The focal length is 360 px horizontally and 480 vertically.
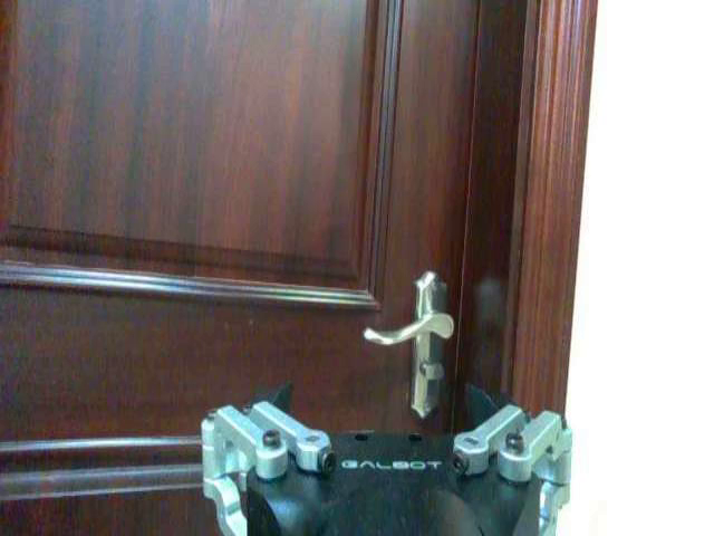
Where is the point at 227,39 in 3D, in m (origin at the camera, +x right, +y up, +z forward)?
(-0.155, 0.199, 0.411)

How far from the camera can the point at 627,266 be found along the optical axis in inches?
18.16

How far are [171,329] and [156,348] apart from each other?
2.1 cm

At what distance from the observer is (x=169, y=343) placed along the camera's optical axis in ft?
1.324

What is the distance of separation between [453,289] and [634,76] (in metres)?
0.302

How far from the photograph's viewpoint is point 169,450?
16.05 inches

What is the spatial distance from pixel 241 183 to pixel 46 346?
236 mm

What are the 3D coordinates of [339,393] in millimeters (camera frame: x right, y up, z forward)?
(-29, -116, 461)

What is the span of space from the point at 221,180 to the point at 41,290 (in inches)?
7.77

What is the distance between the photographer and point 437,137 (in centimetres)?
48.6

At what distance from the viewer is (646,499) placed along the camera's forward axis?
480 millimetres

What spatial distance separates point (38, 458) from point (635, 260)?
714mm

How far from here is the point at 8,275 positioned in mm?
359

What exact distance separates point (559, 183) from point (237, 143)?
36.9 cm

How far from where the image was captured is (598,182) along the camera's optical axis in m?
0.444

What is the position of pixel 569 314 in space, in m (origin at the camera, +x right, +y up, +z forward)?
(0.234, -0.036, 0.407)

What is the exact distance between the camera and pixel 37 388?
1.215 ft

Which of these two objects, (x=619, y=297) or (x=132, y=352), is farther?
(x=619, y=297)

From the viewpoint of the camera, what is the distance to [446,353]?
48.8cm

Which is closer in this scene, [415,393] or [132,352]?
[132,352]

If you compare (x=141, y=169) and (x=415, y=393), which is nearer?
(x=141, y=169)
